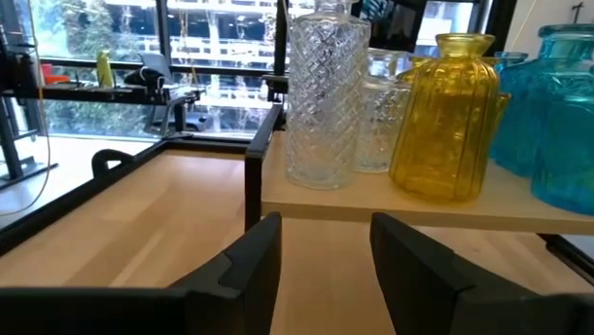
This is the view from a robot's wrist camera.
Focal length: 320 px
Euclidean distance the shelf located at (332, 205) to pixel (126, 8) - 131.8 in
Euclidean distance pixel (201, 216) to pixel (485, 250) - 16.2 in
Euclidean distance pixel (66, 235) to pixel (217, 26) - 113.4 in
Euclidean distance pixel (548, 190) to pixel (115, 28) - 136.2 in
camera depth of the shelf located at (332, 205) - 8.3 in
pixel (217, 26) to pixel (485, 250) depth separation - 96.8 in
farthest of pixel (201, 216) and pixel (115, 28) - Pixel (115, 28)
